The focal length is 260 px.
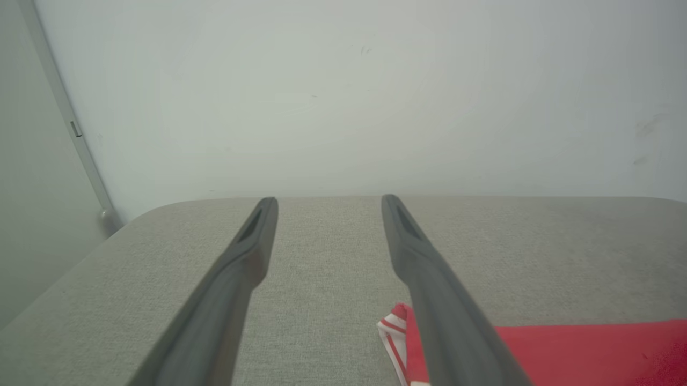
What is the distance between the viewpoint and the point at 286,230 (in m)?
0.379

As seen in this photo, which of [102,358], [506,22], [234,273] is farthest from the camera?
[506,22]

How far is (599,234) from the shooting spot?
1.203 ft

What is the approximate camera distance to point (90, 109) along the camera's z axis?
58.0 cm

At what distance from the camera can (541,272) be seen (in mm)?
297

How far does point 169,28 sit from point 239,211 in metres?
0.403

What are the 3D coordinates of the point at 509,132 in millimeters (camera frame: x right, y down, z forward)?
(397, -122, 625)

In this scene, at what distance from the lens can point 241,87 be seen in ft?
1.859

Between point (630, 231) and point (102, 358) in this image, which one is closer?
point (102, 358)

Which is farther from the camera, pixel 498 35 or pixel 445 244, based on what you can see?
pixel 498 35

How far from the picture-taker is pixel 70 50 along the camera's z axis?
1.718ft

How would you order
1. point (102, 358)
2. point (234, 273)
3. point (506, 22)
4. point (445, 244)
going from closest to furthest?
1. point (234, 273)
2. point (102, 358)
3. point (445, 244)
4. point (506, 22)

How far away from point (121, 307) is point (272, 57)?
48.9 cm

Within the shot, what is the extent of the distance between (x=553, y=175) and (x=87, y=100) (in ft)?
3.756

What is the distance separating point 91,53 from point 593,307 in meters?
0.921

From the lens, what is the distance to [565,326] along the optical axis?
23.2 centimetres

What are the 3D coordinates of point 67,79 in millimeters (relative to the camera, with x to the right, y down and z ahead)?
(-608, -230, 549)

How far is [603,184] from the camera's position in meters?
0.695

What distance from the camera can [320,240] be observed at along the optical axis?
357mm

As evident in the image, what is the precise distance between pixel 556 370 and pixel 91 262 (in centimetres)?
52.6

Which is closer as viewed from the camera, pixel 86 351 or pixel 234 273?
pixel 234 273

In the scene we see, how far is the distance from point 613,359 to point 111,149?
922mm

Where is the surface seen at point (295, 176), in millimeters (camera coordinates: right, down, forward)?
(-119, -17, 661)
